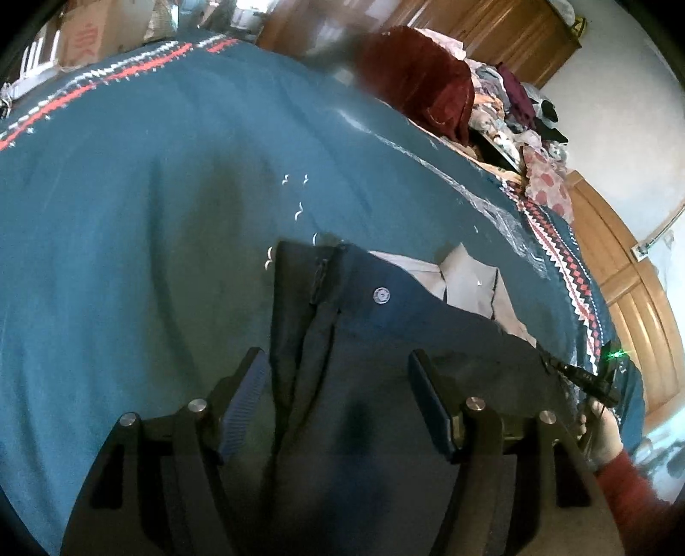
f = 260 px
What is the distance between the camera and the spot at <275, 193>? Report lengths in inches. 9.3
If I'm looking through this camera, how far away is the spot at <460, 313>? Report lengths in inches. 10.3
Taking depth into account, what's the distance between the spot at <228, 160> and the spot at <510, 165>? Report lengths in inches. 55.7
distance from the spot at <501, 306> to the spot at <460, 313>? Report lengths in inches. 5.0
Which is at less depth: the spot at <228, 160> or the spot at <299, 112>? spot at <228, 160>
